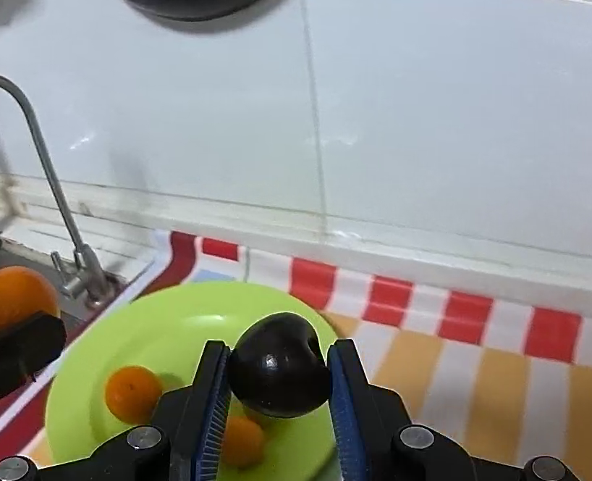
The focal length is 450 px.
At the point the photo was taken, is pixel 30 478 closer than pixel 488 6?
Yes

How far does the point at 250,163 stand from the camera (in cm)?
37.8

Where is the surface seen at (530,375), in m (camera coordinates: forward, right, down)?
(0.284, 0.172, 0.099)

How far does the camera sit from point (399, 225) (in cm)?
35.2

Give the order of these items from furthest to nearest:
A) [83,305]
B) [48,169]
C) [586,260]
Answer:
[83,305] → [48,169] → [586,260]

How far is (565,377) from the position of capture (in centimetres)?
27.6

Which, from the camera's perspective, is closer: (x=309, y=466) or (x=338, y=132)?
(x=309, y=466)

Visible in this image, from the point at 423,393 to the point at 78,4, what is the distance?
45.0cm

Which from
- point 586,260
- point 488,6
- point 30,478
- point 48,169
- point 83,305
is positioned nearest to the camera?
point 30,478

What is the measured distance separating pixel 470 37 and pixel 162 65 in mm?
253

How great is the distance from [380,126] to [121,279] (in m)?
0.30

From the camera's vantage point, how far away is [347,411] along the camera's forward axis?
0.293ft

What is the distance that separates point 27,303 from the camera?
0.14m

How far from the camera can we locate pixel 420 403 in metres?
0.28

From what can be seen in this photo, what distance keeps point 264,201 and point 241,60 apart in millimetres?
127

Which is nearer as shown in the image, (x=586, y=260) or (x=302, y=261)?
(x=586, y=260)

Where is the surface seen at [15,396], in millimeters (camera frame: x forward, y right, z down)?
(305, -234, 133)

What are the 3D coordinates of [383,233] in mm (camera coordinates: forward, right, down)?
(361, 71, -5)

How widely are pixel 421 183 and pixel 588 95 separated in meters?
0.14

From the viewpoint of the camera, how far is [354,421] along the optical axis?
8.4cm

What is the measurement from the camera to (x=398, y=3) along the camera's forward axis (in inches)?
9.97

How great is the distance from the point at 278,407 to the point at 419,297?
259 millimetres

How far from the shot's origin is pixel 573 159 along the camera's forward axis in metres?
0.26
